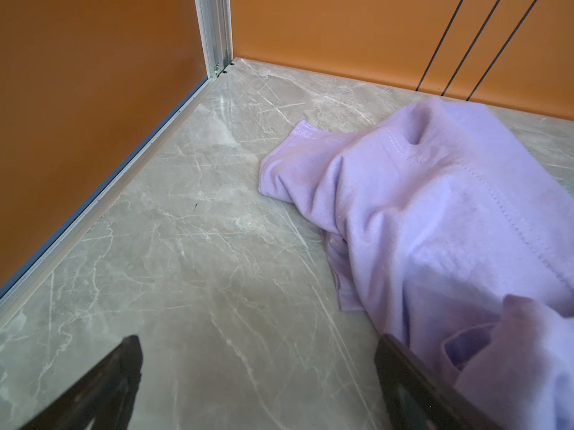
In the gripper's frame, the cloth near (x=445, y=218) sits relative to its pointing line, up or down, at 10 mm up.
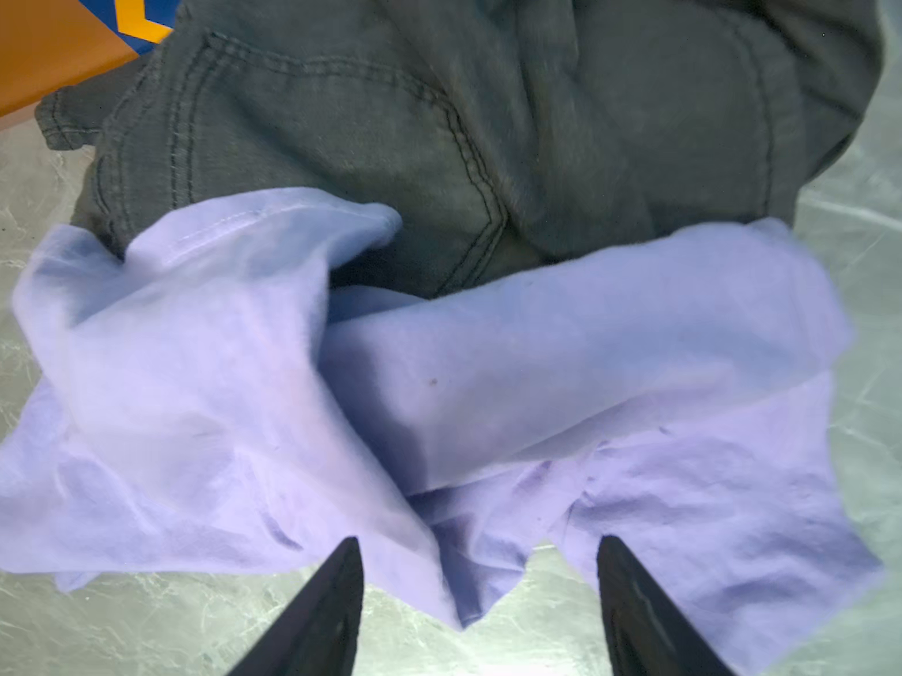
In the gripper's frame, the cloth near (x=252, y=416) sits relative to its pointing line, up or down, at 23 mm up.
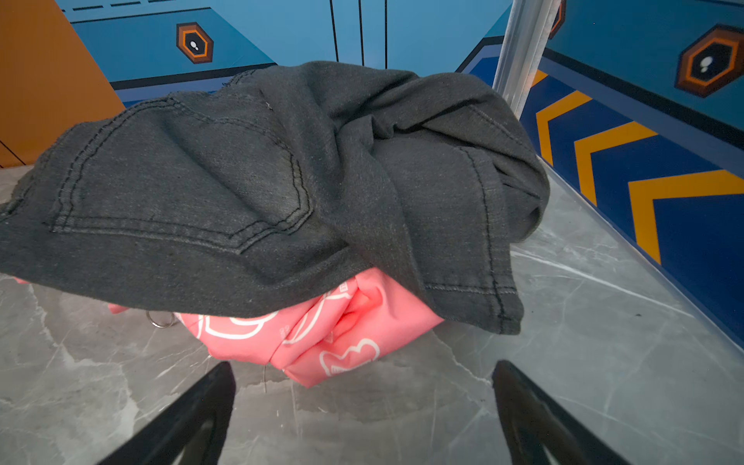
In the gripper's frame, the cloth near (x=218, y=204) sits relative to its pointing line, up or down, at 34 mm up.
